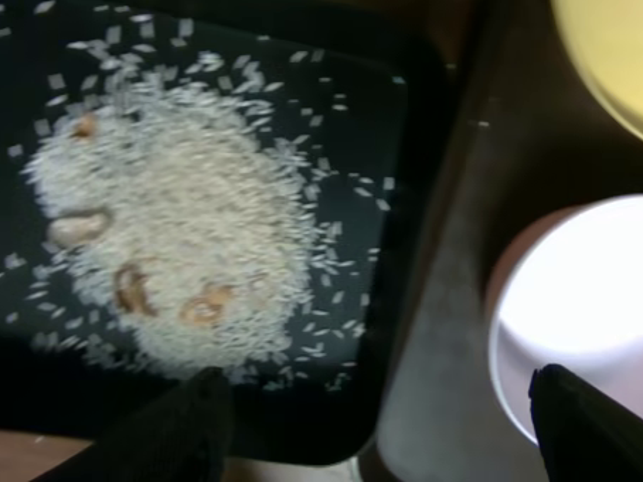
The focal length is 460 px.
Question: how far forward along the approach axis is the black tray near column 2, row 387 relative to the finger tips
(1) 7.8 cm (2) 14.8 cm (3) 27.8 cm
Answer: 1

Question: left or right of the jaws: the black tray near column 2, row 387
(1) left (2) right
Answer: 1

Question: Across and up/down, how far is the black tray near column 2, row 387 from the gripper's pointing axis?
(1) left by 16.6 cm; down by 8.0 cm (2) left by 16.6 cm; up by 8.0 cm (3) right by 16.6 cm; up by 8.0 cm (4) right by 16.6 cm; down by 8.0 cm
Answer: 1

